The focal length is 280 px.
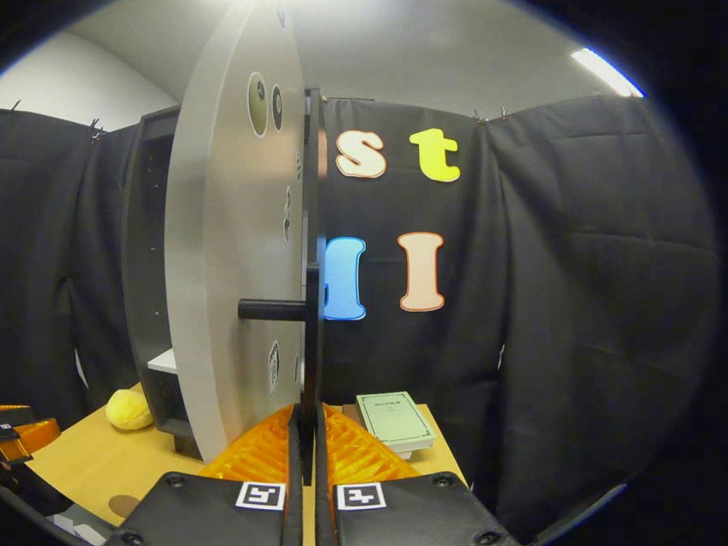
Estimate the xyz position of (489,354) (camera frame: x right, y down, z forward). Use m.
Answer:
(0.462, 0.313, 0.872)

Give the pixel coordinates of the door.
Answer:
(233, 261)

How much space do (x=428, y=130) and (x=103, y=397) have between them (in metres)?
1.845

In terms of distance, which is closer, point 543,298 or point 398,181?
point 543,298

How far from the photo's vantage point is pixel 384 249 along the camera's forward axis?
3.059ft

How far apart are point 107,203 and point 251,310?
106.4cm

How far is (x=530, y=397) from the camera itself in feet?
2.199

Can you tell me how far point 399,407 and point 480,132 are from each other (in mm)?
1252

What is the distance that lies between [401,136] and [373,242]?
519mm

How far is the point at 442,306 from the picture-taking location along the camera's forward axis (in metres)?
0.953

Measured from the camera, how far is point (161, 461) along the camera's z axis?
1.230 ft

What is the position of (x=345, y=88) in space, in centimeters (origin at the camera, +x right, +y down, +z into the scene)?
(-2.4, -89.9, 93.4)

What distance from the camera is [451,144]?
3.295ft

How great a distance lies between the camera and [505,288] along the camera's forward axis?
0.889 meters

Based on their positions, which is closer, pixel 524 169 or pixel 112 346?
pixel 112 346

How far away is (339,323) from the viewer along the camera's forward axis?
35.08 inches

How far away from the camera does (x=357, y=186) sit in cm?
92.4
